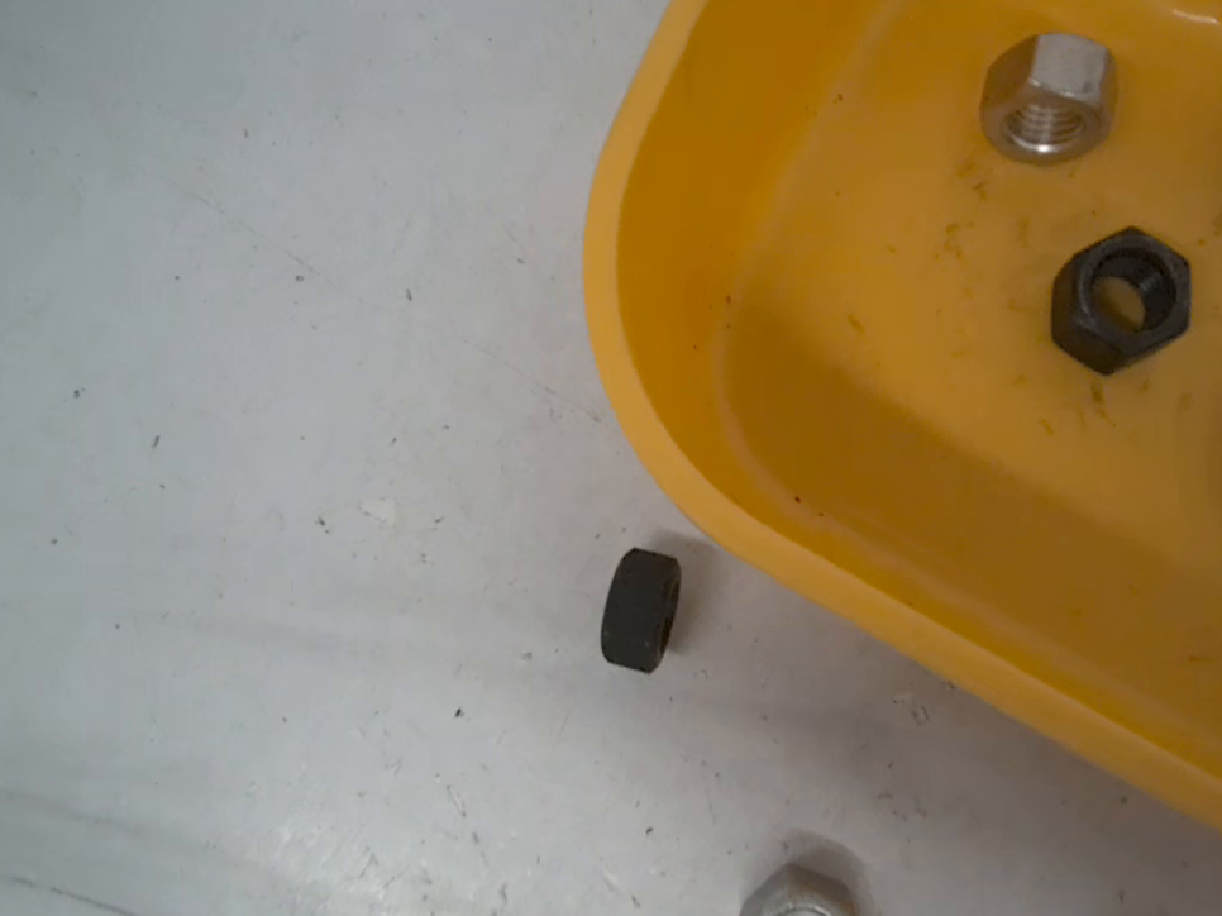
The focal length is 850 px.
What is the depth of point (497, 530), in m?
0.195
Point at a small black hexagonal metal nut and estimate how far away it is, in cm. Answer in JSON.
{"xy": [1117, 286], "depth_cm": 18.3}
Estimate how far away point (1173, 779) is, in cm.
11.4
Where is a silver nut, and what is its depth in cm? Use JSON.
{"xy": [1050, 80], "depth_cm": 17.0}
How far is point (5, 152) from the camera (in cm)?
21.7
